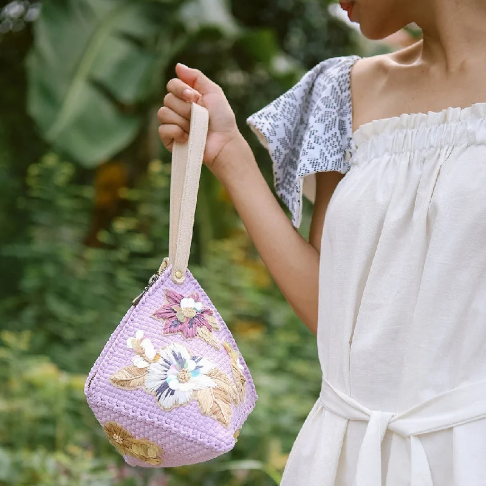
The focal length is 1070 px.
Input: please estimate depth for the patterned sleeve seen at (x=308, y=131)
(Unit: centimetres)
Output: ~131.9 cm
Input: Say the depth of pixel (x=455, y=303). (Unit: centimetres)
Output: ~109.7 cm
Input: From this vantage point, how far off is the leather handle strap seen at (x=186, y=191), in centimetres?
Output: ~122.2 cm
